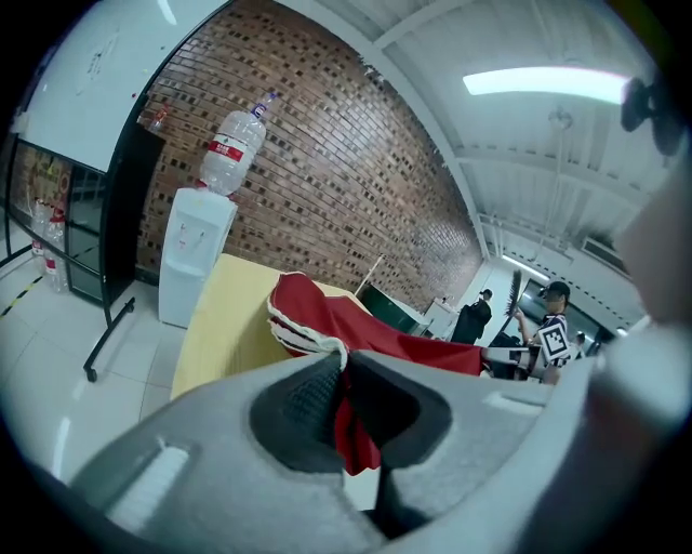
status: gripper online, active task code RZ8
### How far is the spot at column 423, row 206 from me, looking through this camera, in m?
Depth: 1.83 m.

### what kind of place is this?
it's an indoor room with a white tiled floor, a brick-patterned wall and a white ceiling with bright lights.

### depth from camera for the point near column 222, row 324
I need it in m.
Estimated at 0.26 m.

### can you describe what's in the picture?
a gripper is holding a piece of red fabric with a white edge, with a water dispenser, a whiteboard on wheels and a couple of people in the background.

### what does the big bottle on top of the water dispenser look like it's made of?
clear plastic

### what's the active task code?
RZ8

